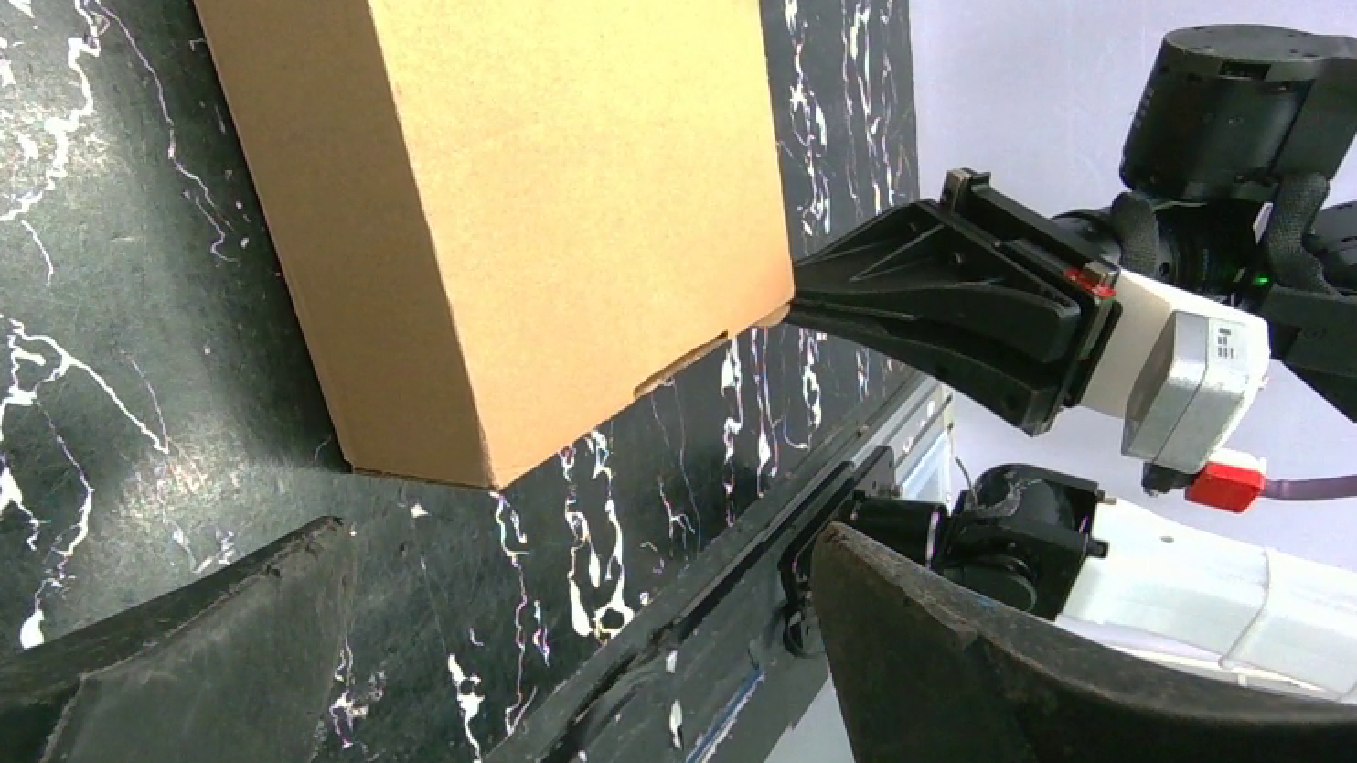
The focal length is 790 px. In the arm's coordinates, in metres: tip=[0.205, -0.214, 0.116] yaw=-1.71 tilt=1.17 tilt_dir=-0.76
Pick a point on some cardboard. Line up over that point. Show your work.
Cardboard: at (512, 161)
Going straight down, the gripper lands at: (272, 500)
Offset right in the picture ≈ 0.024 m
Offset up in the picture ≈ 0.083 m
Picture right, in the arm's axes = (cos(yaw), sin(yaw)) = (cos(-1.71), sin(-1.71)) = (-0.139, -0.990)
Picture up, in the arm's axes = (-sin(yaw), cos(yaw)) = (0.990, -0.139)
Move = offset right × picture right + offset up × picture up = 0.024 × (-0.139, -0.990) + 0.083 × (0.990, -0.139) = (0.079, -0.035) m
Target = tip + move = (0.205, -0.214) + (0.079, -0.035) = (0.284, -0.249) m
Distance to move = √(0.079² + (-0.035)²) = 0.086 m
Lined up before moving (within 0.02 m)? 0.086 ≥ 0.02, so no
